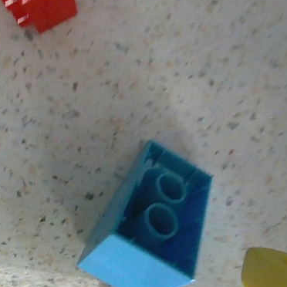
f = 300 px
How far are the pincers' tips from the light blue brick near (146, 232), in cm? Return JSON.
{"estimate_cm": 1.6}
